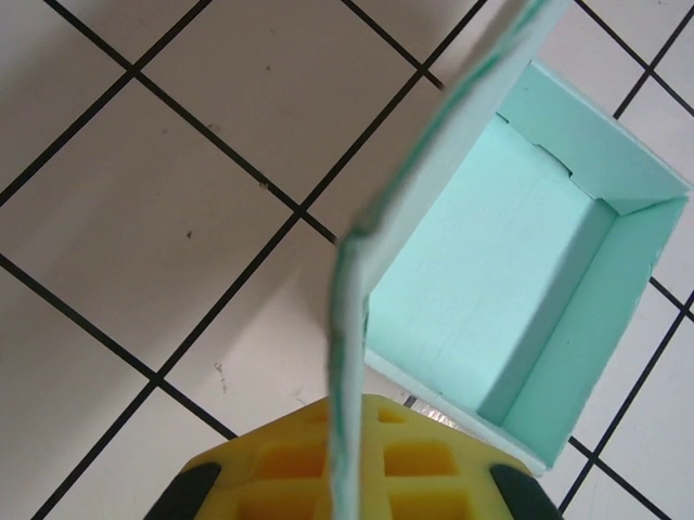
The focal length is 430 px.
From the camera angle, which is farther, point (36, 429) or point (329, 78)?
point (329, 78)

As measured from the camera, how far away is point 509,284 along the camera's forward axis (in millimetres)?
223

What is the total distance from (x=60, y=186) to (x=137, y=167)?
0.03m

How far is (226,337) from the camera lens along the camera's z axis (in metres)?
0.20

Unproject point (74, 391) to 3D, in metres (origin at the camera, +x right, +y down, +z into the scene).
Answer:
(-0.116, 0.056, 0.182)

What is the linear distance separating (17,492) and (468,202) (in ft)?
0.79

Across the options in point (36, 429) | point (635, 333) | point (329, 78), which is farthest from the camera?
point (635, 333)

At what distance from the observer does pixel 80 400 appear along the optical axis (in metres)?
0.18

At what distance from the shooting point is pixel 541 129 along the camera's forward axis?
21.8 centimetres

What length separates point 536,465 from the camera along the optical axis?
180 millimetres

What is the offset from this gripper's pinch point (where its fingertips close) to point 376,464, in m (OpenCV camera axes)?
(0.003, -0.004, -0.030)

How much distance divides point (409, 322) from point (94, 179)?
15.9cm

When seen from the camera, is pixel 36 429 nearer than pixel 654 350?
Yes

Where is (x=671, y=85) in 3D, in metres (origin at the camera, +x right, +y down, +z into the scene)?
(0.193, -0.105, 0.251)

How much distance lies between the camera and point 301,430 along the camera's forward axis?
7.4cm

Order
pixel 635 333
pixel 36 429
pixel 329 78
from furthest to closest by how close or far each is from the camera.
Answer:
pixel 635 333 → pixel 329 78 → pixel 36 429

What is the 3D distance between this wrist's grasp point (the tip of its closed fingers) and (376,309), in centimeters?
11.6

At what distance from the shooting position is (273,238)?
0.665 ft

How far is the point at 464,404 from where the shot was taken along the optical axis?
21.3cm

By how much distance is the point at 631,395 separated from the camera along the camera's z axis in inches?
9.09

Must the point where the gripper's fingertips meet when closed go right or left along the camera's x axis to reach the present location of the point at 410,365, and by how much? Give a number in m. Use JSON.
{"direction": "right", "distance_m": 0.031}

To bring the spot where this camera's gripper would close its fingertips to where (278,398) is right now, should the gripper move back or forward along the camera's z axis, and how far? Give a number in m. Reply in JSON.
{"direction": "forward", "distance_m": 0.104}

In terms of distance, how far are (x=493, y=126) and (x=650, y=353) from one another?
6.00 inches

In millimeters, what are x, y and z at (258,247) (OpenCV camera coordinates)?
(-40, -7, 201)

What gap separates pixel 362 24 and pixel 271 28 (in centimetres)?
4.7

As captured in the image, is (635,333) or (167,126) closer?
(167,126)
